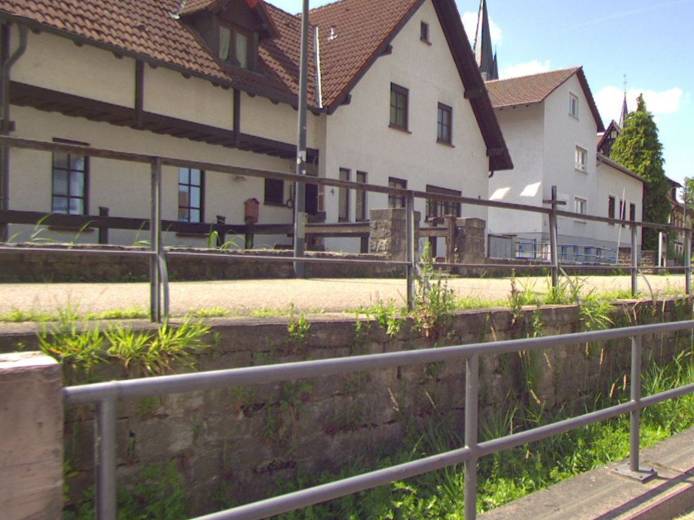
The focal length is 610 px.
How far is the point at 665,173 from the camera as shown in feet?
145

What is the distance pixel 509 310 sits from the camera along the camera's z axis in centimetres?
507

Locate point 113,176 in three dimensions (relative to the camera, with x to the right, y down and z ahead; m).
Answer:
(-4.82, -1.67, 13.13)

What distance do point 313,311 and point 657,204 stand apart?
152 ft

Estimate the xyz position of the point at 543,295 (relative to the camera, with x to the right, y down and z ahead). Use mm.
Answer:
(2031, 355, 6123)

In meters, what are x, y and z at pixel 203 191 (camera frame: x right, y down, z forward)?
(-3.39, -1.57, 14.82)

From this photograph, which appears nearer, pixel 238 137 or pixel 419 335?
pixel 419 335

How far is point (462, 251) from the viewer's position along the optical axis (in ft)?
37.9

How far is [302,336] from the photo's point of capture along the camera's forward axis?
3.98m

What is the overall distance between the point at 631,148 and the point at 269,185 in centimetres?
3702

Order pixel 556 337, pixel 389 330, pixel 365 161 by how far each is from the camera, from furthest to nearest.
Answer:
1. pixel 365 161
2. pixel 556 337
3. pixel 389 330

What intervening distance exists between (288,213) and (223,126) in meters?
3.64

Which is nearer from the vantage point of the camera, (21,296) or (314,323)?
(314,323)

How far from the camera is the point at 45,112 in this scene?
1210 cm

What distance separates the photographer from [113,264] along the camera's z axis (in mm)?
6637

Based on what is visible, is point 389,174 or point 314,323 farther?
point 389,174

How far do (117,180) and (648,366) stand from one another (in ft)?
35.4

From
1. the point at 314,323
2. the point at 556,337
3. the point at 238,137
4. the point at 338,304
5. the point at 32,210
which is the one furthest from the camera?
the point at 238,137

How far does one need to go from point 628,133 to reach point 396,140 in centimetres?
3499

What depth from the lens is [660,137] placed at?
46.0m

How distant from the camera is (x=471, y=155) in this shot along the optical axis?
21529 mm

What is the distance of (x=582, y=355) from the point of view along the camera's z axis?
19.5 ft

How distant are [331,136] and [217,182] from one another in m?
3.13
